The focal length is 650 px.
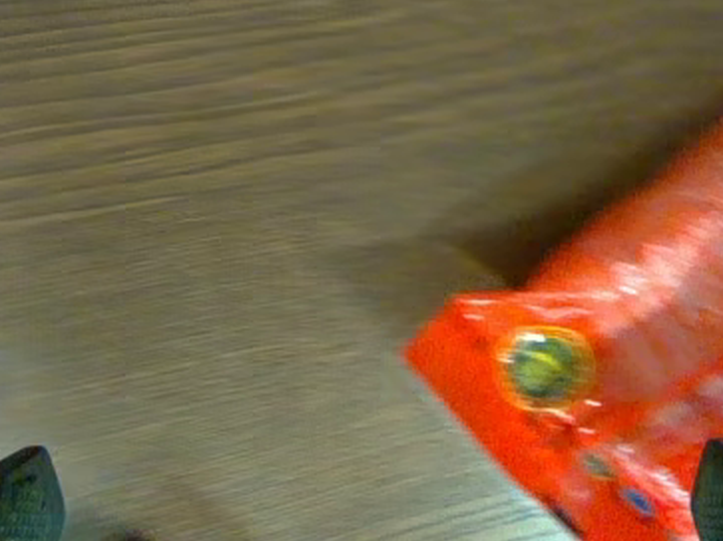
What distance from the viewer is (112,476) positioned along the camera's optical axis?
21.7cm

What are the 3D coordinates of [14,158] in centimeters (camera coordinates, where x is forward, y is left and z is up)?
(18.5, 9.8, 3.2)

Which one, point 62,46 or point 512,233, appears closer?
point 62,46

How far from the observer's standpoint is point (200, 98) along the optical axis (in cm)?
18.5

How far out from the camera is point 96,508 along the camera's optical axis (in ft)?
0.72

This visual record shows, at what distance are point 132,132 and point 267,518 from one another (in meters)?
0.14

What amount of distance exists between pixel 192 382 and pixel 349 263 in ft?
0.21

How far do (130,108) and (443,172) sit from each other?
3.67 inches

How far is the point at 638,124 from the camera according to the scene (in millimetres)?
200

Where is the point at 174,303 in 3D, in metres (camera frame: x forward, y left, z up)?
(0.202, 0.058, -0.010)

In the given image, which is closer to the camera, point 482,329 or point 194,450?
point 482,329

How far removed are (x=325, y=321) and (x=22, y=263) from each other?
92 mm

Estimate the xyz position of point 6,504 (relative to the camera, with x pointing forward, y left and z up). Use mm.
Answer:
(85, 45, -30)

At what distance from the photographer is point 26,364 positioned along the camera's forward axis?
0.20 meters

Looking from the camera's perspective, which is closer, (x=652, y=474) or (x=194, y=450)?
(x=652, y=474)

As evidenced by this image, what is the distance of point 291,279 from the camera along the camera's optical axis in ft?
0.67

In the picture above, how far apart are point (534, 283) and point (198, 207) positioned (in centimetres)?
10.3

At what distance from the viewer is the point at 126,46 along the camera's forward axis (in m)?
0.18

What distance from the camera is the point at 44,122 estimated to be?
0.599 feet

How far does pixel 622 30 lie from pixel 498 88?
42 mm

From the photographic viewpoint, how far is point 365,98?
190 millimetres
